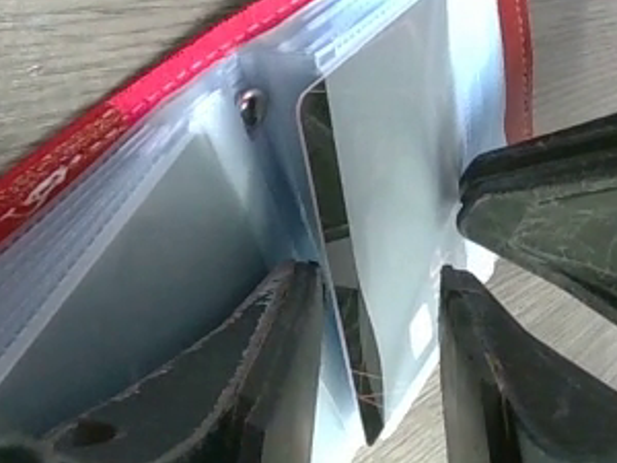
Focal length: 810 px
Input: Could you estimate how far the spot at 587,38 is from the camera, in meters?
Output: 0.233
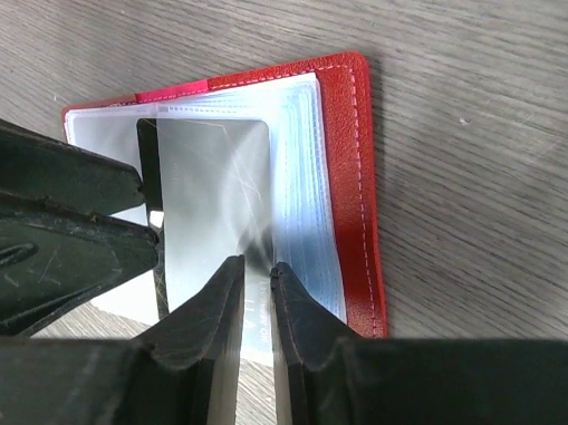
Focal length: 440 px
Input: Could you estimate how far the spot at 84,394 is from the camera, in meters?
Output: 0.031
